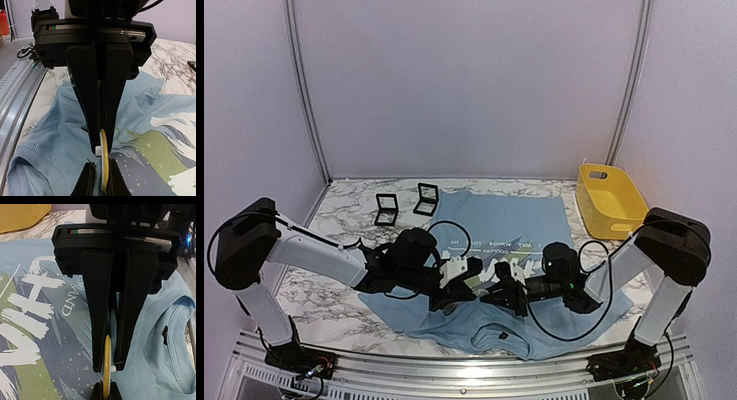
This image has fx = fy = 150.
The forward distance from the fingertips along the gripper's axis to the light blue T-shirt at column 14, row 348 is 7.5 cm.
Measured against the claw, the light blue T-shirt at column 14, row 348 lies left.
Measured from the fingertips, the yellow brooch at column 106, row 383 is 1.7 cm away.
For alignment with the collar at column 136, row 387, the direction of travel is right.
